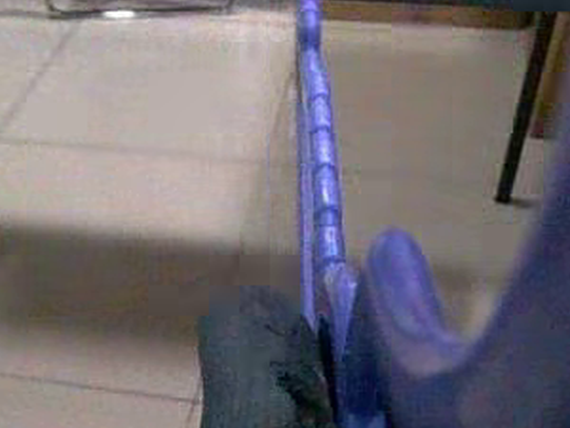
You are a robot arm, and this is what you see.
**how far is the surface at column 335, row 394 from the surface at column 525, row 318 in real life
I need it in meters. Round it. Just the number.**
0.02

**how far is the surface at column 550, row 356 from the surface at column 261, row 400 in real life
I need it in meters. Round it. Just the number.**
0.03

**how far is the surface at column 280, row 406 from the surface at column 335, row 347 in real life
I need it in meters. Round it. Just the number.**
0.02

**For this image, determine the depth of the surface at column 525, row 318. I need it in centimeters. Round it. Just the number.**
7

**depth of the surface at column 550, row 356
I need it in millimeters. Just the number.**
66

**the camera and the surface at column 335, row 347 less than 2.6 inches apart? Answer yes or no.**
No.

